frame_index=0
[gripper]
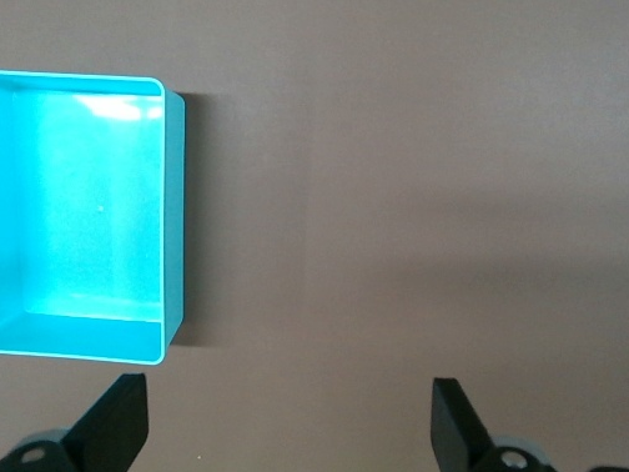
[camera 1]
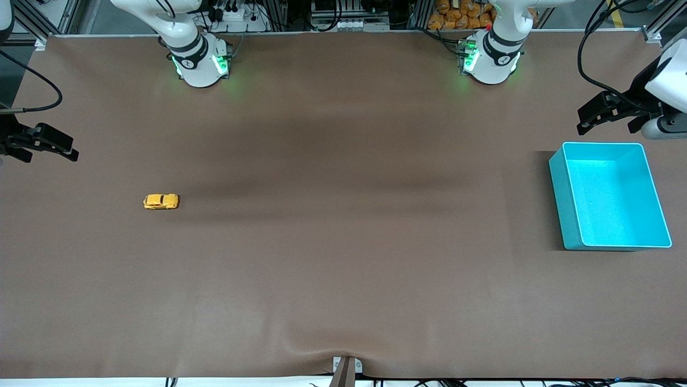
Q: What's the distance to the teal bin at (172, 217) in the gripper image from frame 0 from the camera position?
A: 57.9 centimetres
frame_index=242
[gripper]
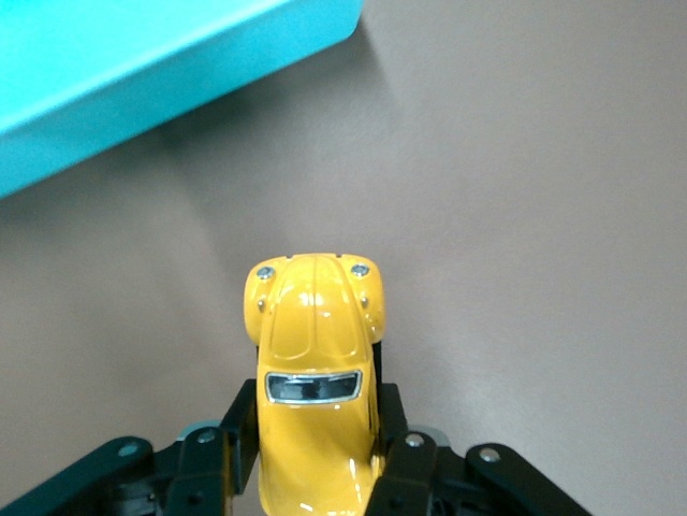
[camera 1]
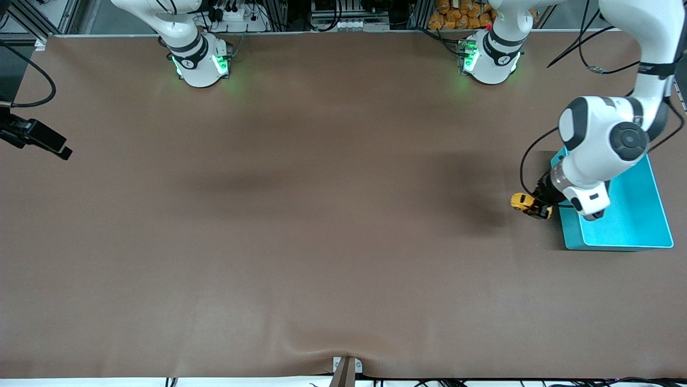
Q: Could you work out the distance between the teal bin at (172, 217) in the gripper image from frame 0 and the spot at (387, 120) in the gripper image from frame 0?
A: 28.7 centimetres
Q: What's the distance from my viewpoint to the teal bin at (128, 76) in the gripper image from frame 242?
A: 17.1 centimetres
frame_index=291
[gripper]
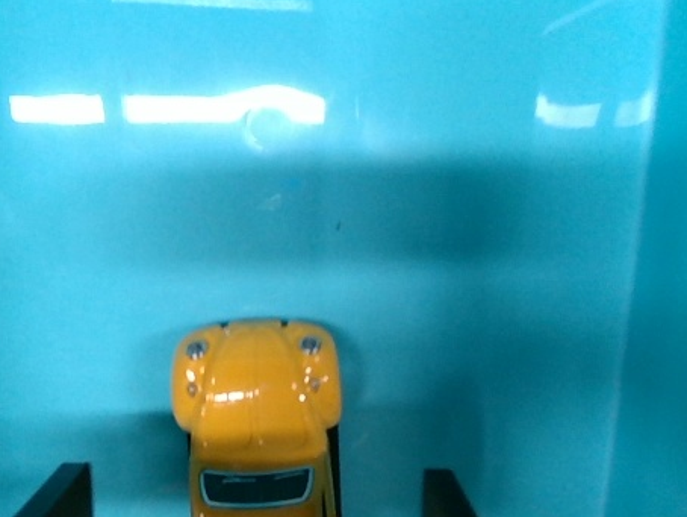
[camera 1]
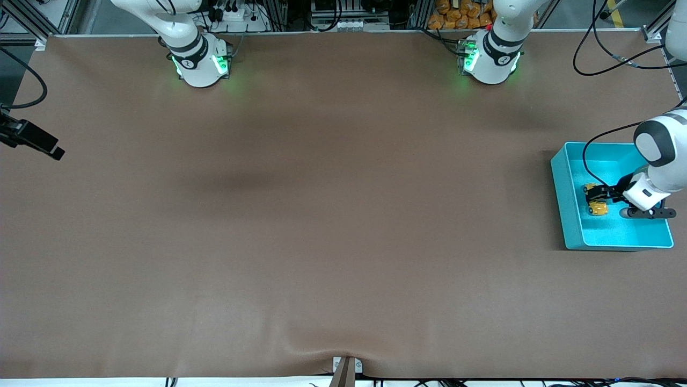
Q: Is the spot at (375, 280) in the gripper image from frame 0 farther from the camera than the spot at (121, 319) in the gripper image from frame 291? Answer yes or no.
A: yes
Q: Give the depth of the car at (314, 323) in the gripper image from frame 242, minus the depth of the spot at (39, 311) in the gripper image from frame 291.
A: -4.2 centimetres
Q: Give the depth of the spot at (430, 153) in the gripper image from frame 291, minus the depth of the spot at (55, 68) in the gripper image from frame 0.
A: -42.5 centimetres
